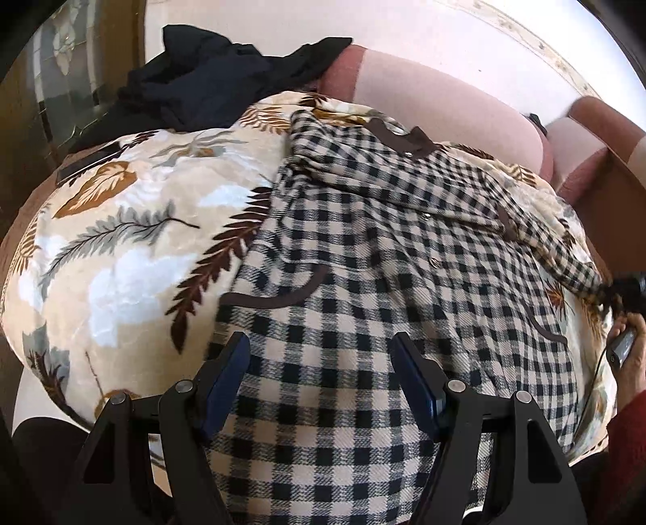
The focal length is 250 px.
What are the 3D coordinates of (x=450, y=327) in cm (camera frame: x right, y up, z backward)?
(10.5, -4.6, -18.0)

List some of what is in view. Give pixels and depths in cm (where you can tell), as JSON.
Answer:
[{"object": "leaf-patterned blanket", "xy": [133, 226], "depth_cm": 21.4}, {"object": "wooden cabinet", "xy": [49, 101]}, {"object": "black garment", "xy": [210, 77], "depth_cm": 35.1}]

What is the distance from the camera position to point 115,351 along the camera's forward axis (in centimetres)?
13.9

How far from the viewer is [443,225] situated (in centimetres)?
29.7

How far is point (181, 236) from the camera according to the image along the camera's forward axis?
22.0 centimetres

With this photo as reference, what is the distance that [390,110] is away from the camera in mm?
540

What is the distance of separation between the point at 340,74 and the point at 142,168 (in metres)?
0.538

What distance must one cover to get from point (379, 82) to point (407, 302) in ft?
1.985

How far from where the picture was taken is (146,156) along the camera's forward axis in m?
0.316

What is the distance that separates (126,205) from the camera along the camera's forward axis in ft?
0.767

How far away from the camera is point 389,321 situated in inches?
7.87

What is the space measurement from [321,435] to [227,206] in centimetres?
23.5

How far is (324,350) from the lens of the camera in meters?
0.169

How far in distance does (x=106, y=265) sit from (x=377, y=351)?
10.23 inches

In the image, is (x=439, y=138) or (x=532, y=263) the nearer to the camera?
(x=532, y=263)

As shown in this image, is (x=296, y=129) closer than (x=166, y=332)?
No

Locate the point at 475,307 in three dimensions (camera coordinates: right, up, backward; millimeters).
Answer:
(158, -38, -220)

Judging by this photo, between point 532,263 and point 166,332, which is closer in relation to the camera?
point 166,332
